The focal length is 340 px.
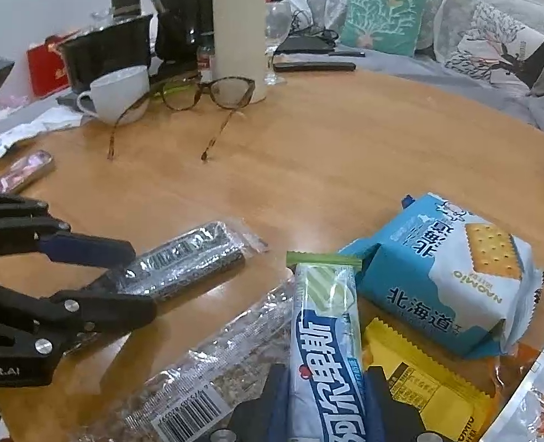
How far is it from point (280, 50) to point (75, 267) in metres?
1.375

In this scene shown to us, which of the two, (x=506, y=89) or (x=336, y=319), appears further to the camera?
(x=506, y=89)

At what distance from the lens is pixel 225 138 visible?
0.337 m

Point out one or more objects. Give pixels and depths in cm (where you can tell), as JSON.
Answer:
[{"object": "clear seed bar pack", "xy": [211, 383]}, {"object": "yellow snack bag", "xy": [424, 389], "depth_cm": 11.1}, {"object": "blue cracker bag", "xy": [454, 273], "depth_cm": 12.9}]

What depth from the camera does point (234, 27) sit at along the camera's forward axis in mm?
371

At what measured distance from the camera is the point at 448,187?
260 mm

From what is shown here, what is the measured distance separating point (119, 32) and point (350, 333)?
50.3cm

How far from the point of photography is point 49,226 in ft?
0.532

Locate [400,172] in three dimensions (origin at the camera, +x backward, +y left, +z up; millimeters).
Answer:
(-276, -108, 44)

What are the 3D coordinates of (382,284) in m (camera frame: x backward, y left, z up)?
(-0.151, -0.052, -0.029)

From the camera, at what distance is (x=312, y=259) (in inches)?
6.07

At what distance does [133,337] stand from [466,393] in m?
0.161

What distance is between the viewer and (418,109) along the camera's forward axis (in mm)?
417

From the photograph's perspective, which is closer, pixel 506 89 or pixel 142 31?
pixel 142 31

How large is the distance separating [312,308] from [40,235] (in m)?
0.151

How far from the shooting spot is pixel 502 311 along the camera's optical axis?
0.112 m

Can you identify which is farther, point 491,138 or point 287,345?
point 491,138

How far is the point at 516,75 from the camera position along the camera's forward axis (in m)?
1.027
